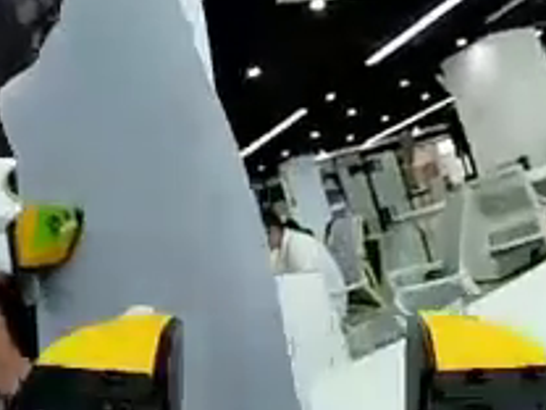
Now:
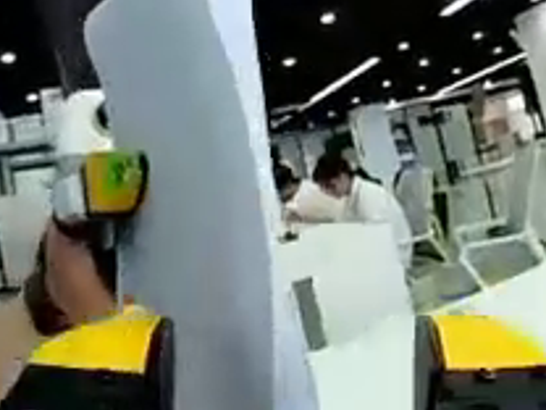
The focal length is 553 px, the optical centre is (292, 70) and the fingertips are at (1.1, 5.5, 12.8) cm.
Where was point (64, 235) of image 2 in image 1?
out of view
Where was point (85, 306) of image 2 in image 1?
[1, 360]
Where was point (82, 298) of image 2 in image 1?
out of view
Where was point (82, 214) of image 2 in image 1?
[9, 270]
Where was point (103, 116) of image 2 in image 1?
[14, 183]
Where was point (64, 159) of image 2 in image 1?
out of view
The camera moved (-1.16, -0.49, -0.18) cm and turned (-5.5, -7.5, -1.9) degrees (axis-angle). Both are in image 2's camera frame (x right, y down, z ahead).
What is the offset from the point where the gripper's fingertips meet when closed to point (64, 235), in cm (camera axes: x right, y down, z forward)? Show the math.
In image 1: out of view, so can't triangulate
Estimated depth ≈ 32.4 cm
Right of the camera ≈ -14.7 cm
Down from the camera ≈ 10.6 cm
From the fingertips = (right, down, depth) - fingertips = (-14.7, 10.6, 32.4) - (1.1, 5.5, 12.8) = (-15.8, 5.1, 19.6) cm
Would closing now pinch that exact spot? no
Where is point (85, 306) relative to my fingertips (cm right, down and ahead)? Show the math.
In image 1: (1, 360)
Lens distortion: too large to triangulate
Estimated depth ≈ 32.7 cm
Right of the camera ≈ -13.9 cm
Down from the camera ≈ 15.7 cm
From the fingertips = (right, down, depth) - fingertips = (-13.9, 15.7, 32.7) - (1.1, 5.5, 12.8) = (-15.0, 10.2, 19.9) cm
Would closing now pinch that exact spot? no
